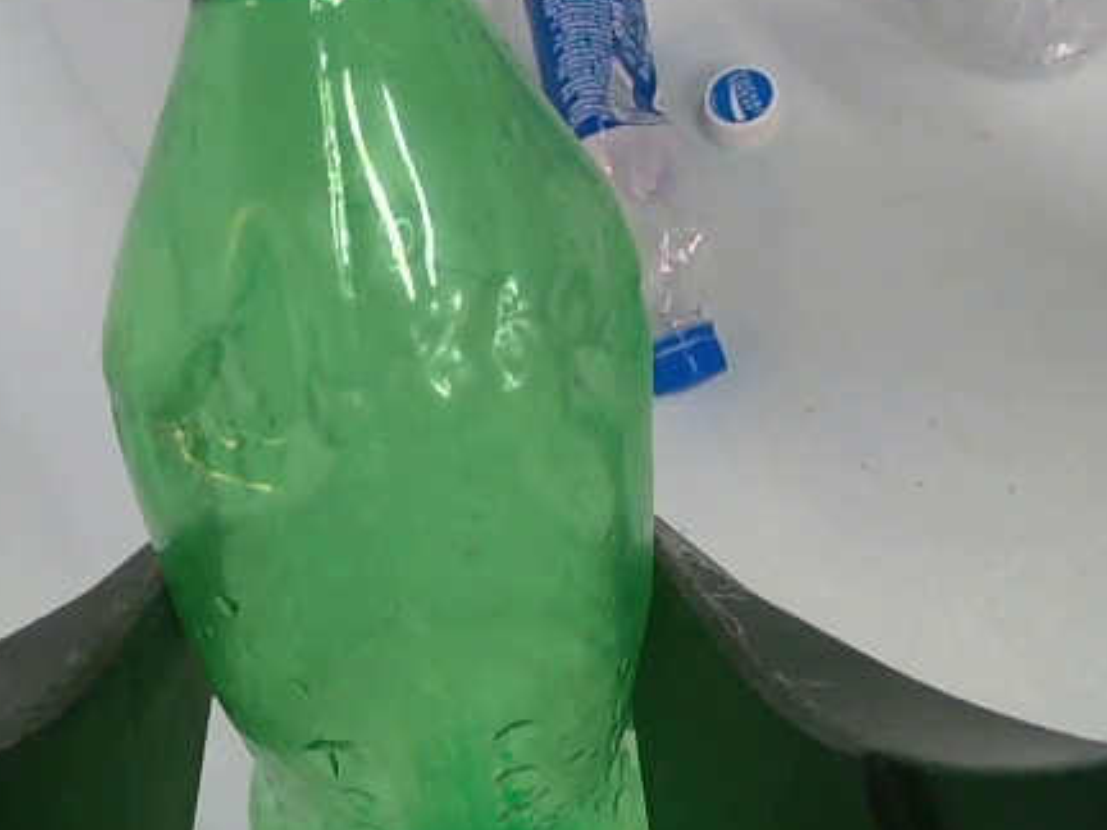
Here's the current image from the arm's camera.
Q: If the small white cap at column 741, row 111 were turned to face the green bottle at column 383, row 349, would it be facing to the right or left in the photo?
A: Left
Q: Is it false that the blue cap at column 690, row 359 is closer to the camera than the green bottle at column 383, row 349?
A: Yes
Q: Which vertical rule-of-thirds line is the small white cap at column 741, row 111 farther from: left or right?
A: Left
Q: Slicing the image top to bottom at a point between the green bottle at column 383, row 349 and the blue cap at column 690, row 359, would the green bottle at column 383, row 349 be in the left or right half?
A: Left
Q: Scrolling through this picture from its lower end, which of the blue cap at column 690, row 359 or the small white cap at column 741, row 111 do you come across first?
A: The blue cap
